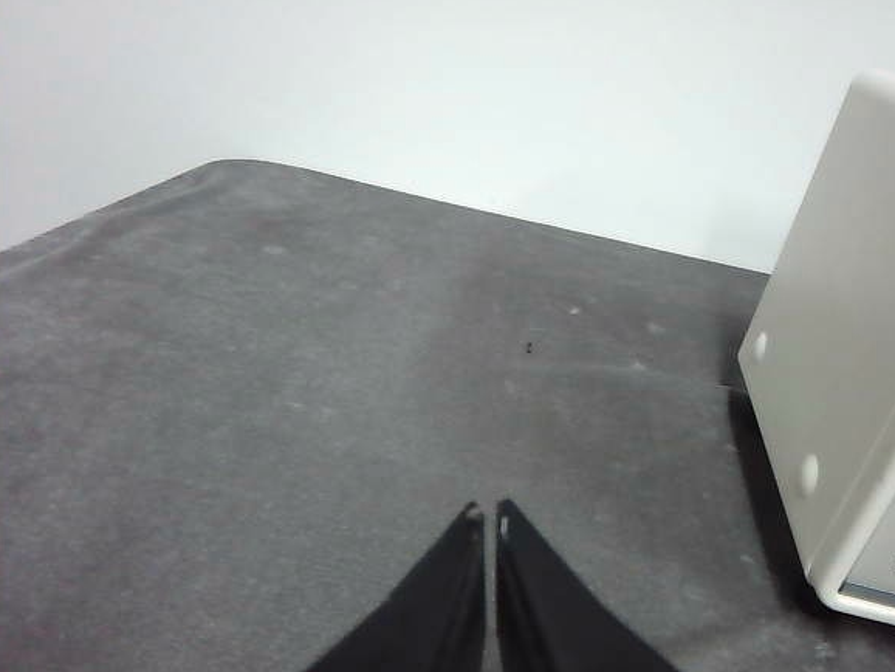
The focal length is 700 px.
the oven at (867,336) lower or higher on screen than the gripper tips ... higher
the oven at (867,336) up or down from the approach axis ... down
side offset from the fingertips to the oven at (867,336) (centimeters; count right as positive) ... 14.7
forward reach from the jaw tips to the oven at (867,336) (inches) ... 6.2
